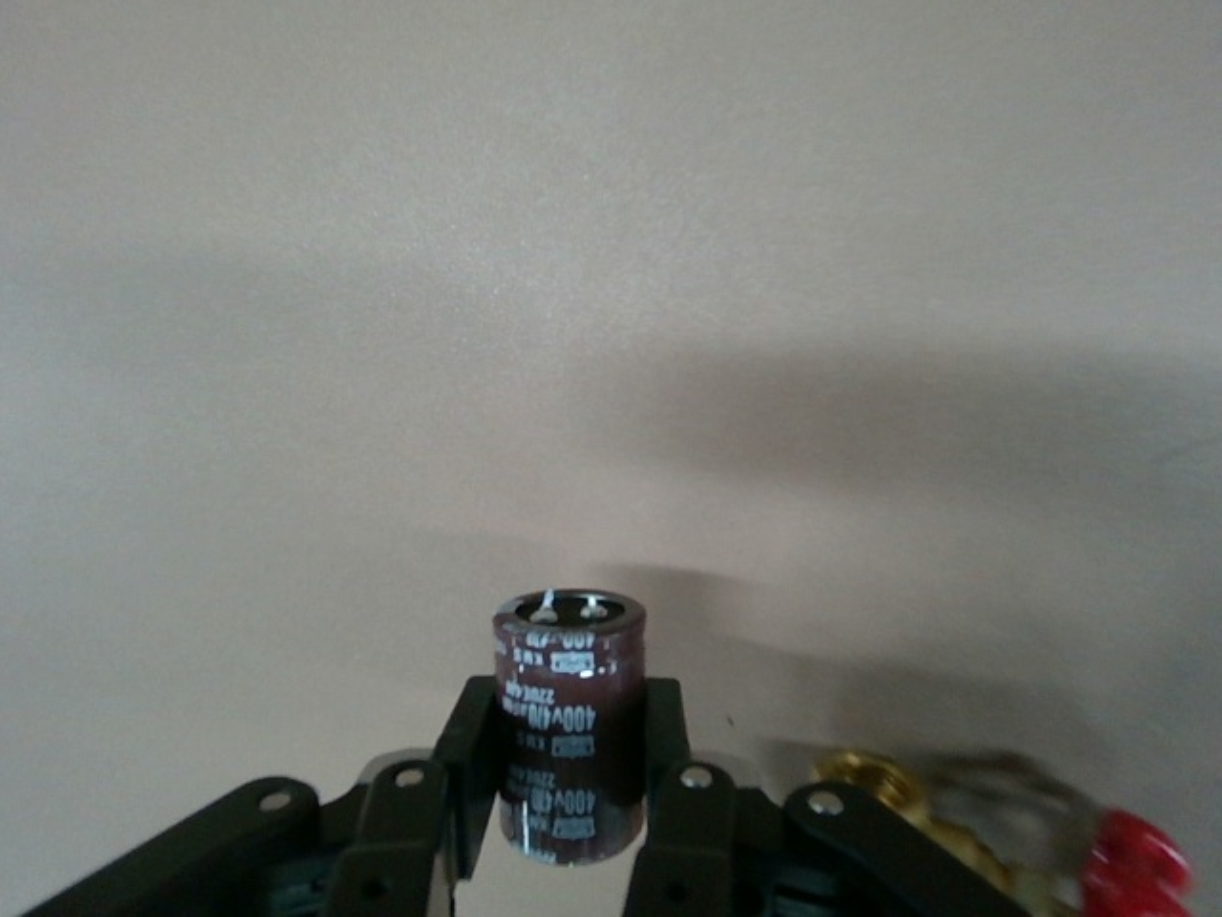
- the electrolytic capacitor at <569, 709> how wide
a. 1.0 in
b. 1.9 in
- a. 1.0 in
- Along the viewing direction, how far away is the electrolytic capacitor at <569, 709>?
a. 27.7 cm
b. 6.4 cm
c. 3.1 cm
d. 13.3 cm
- d. 13.3 cm
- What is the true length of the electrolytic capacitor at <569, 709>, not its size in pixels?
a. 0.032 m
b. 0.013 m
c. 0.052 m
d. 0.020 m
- c. 0.052 m
